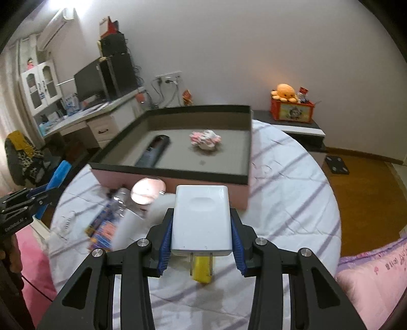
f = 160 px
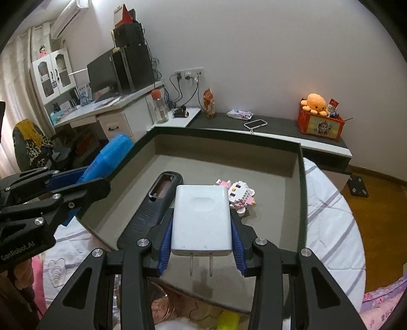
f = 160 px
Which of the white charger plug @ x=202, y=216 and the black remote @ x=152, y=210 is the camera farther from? The black remote
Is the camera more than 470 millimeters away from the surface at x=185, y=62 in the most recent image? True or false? True
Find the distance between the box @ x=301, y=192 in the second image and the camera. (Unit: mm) 158 millimeters
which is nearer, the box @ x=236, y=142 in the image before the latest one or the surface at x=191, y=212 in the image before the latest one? The surface at x=191, y=212 in the image before the latest one
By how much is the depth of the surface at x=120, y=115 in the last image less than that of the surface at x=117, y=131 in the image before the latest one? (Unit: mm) 138 millimeters
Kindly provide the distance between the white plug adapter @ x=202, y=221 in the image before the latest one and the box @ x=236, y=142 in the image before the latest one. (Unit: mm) 241 millimeters
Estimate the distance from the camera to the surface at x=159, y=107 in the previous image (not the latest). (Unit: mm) 1354 millimeters
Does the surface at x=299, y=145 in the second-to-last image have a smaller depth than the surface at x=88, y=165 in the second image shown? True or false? True
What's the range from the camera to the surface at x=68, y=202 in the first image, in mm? 246 millimeters
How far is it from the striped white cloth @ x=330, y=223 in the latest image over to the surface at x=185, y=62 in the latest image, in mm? 1278 millimeters
